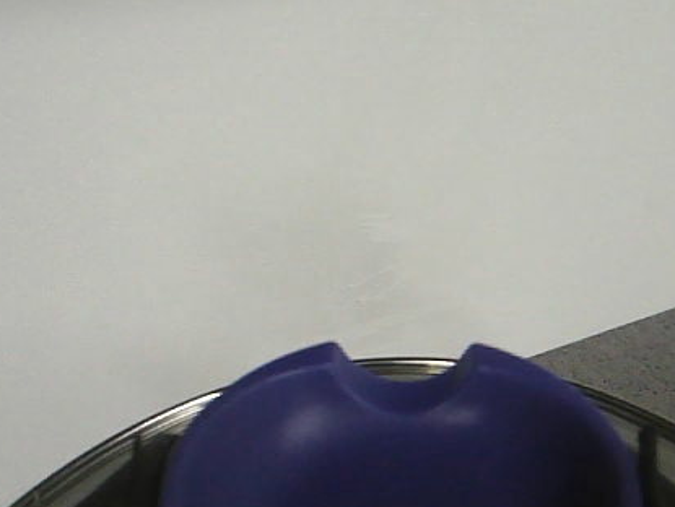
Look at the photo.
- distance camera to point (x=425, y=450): 105 mm
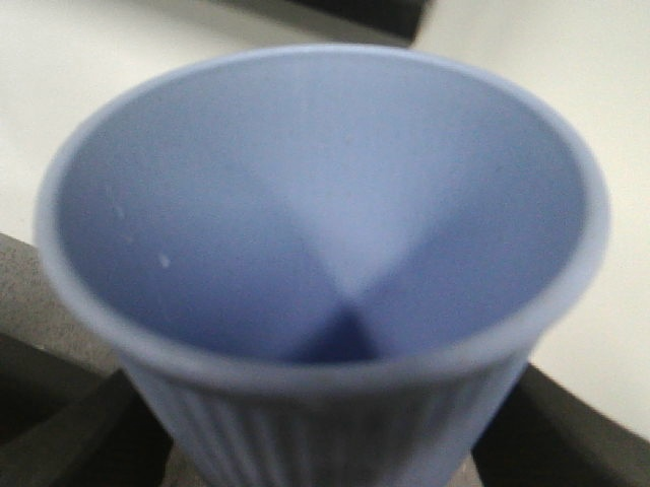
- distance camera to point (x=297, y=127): 121 mm
